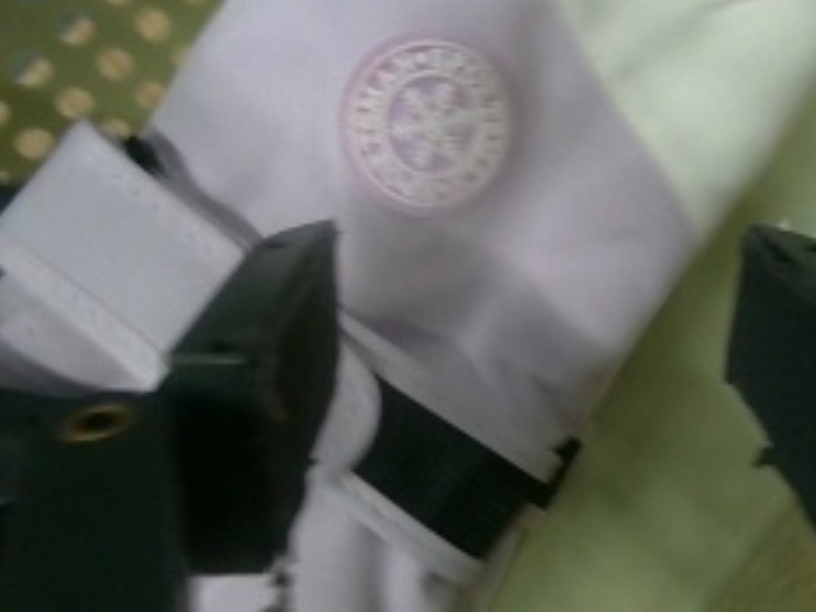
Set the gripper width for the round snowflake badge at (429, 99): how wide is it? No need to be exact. 3 cm
